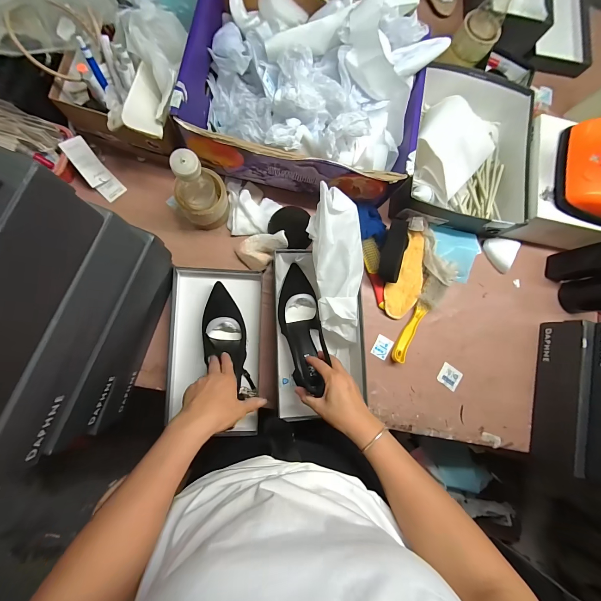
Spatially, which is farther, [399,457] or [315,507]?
[399,457]

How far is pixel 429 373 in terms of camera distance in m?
0.611

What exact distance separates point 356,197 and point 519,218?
33.7 cm

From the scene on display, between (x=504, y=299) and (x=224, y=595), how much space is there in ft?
2.384

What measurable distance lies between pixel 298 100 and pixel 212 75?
8.80 inches

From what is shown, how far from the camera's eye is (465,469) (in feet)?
2.820

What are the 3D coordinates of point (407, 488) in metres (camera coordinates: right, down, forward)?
(0.131, 0.231, 0.350)

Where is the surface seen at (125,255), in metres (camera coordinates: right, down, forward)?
(-0.214, -0.055, 0.350)

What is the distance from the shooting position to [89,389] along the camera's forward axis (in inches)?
15.19

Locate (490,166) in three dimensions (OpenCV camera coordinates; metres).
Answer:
(0.434, -0.307, 0.653)

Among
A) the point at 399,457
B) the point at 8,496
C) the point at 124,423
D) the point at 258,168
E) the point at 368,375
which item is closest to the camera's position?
the point at 399,457

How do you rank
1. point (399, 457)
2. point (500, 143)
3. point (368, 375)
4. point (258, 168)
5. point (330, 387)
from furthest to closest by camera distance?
point (500, 143) → point (368, 375) → point (258, 168) → point (330, 387) → point (399, 457)

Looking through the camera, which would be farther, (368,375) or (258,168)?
(368,375)

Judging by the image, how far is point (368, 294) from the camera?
617 millimetres

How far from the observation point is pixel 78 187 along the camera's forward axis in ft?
1.791

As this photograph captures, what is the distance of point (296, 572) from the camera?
0.691ft

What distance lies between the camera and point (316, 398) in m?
0.444

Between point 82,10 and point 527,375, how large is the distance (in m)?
1.075

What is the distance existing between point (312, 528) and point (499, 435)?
56.2 cm

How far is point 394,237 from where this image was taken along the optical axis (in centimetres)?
56.3

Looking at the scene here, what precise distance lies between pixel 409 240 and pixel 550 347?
388 millimetres

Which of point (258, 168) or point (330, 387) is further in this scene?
point (258, 168)

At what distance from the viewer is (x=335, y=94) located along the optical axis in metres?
0.476
